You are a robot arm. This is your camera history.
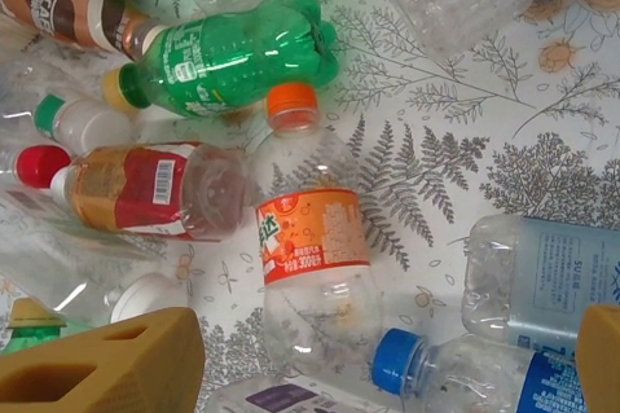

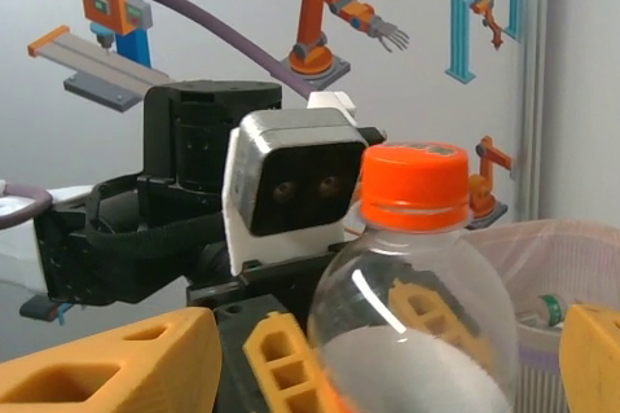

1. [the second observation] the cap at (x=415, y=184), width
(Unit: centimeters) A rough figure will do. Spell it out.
three centimetres
